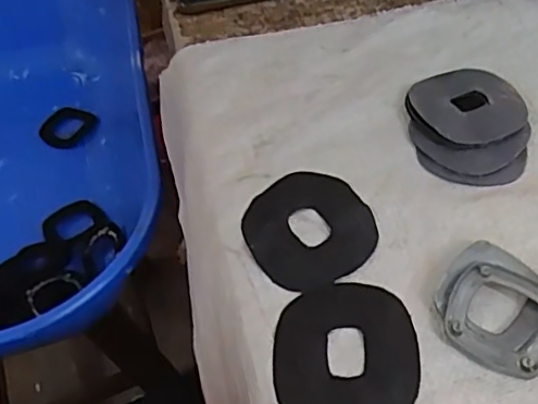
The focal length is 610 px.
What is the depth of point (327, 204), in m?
0.38
